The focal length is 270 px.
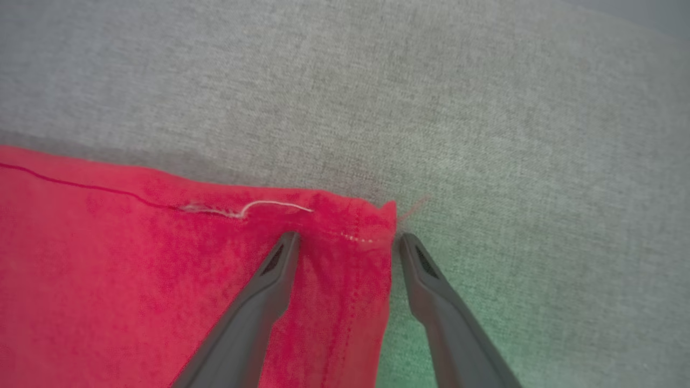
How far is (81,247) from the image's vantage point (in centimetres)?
10.2

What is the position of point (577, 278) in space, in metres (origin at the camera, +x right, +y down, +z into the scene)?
(0.103, 0.038, 0.114)

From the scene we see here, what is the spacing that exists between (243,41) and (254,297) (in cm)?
11.3

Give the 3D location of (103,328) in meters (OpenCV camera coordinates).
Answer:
(-0.093, 0.052, 0.098)

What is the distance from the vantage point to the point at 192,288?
0.333 ft

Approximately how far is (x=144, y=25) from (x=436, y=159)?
15.1cm

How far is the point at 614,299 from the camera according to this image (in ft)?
0.376

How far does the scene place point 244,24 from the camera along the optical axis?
0.409 feet

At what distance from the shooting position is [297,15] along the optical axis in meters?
0.127

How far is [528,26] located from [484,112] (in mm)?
59

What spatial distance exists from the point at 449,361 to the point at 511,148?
0.324 ft

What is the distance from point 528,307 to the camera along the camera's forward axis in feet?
0.366

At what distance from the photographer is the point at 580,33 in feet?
0.444

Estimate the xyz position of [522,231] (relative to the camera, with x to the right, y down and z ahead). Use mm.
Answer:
(78, 17, 115)

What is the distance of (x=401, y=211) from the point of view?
0.114m

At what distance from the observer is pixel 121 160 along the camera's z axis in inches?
4.38

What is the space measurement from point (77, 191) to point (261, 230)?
0.254ft

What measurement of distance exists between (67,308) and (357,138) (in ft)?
0.443

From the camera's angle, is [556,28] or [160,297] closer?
[160,297]
